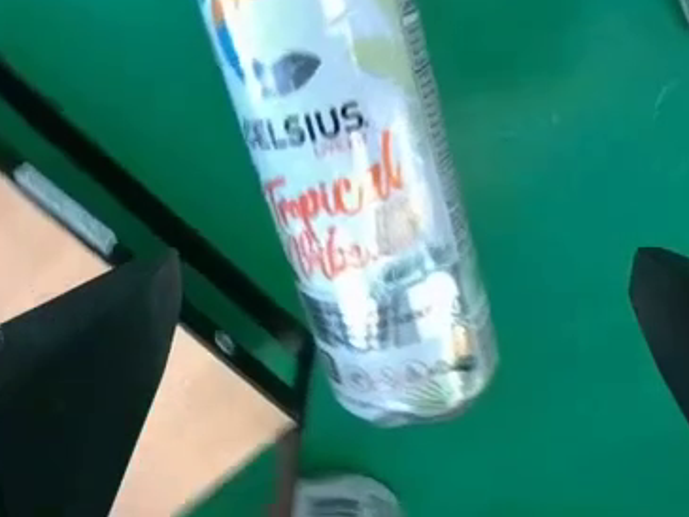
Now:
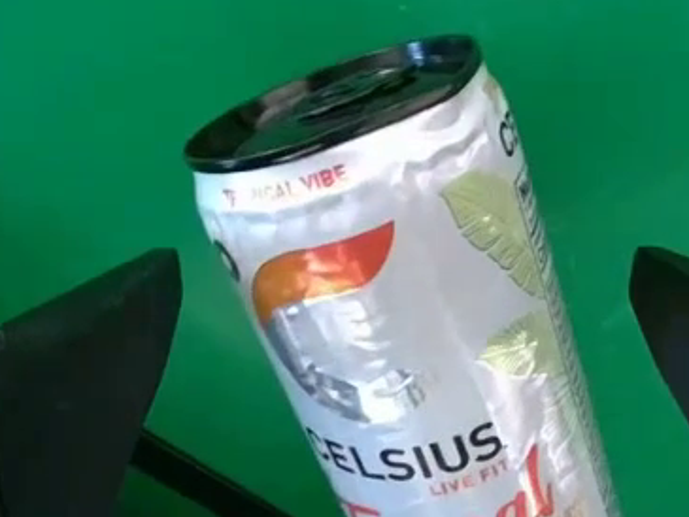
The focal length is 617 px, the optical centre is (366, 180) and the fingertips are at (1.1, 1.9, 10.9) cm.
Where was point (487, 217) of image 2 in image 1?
out of view
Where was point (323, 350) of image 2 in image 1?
[249, 40]
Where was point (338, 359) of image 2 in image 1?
[258, 46]
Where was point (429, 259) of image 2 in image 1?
out of view
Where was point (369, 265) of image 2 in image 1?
out of view
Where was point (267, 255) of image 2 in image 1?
out of view
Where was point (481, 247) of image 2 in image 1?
out of view
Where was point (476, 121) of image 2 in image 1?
out of view
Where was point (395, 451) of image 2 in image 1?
[293, 119]
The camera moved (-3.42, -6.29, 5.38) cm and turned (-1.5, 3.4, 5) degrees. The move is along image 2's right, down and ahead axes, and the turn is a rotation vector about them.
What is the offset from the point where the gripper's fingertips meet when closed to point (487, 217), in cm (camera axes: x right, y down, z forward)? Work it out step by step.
In image 1: out of view, so can't triangulate
Depth ≈ 9.3 cm
Right of the camera = (x − centre x) × depth ÷ focal length = (487 − 366) × 9.3 ÷ 617 = 1.8 cm
Down from the camera = (y − centre y) × depth ÷ focal length = (217 − 180) × 9.3 ÷ 617 = 0.6 cm
From the fingertips = (right, down, depth) − fingertips = (1.8, 0.6, 9.3) − (1.1, 1.9, 10.9) = (0.7, -1.3, -1.6) cm
Between the fingers? maybe
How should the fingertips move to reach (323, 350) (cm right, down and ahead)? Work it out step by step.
In image 1: (249, 40)
Lens distortion: small
Corrected for the turn = (249, 40) rotated by (1.5, -3.4, -5) degrees = (197, 33)
Parallax in y = 33 − 350 = -317 px
Pixels from centre = 33 − 180 = -147 px
Depth = (focal length × move down − pixels from centre × move ahead) ÷ parallax = (617 × (-6.29) − (-147) × 5.38) ÷ (-317) = (-3880.93 − (-790.86)) ÷ (-317) = -3090.07 ÷ (-317) = 9.7 cm
Right of the camera = (x − centre x) × depth ÷ focal length = (323 − 366) × 9.7 ÷ 617 = -0.7 cm
Down from the camera = (y − centre y) × depth ÷ focal length = (350 − 180) × 9.7 ÷ 617 = 2.7 cm
From the fingertips = (right, down, depth) − fingertips = (-0.7, 2.7, 9.7) − (1.1, 1.9, 10.9) = (-1.8, 0.8, -1.2) cm
Between the fingers? yes
